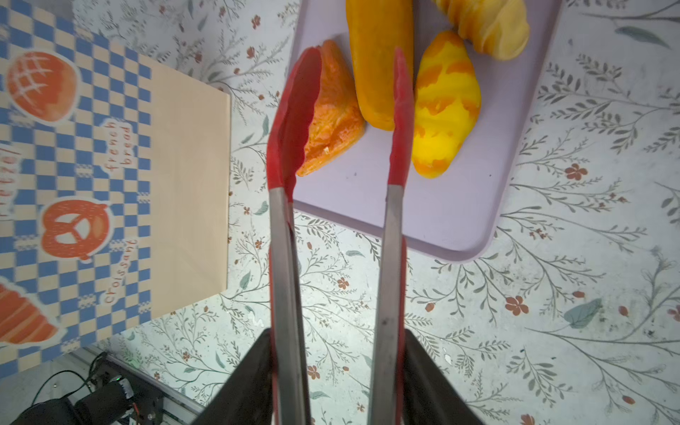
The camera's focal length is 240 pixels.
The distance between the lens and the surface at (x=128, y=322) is 0.25m.
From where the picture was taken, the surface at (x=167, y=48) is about 0.41m away.
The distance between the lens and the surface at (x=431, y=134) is 0.22m.
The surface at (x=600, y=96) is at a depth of 0.21m.
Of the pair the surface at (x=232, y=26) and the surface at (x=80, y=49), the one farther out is the surface at (x=232, y=26).
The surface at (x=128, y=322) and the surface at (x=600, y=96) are 0.50m apart.
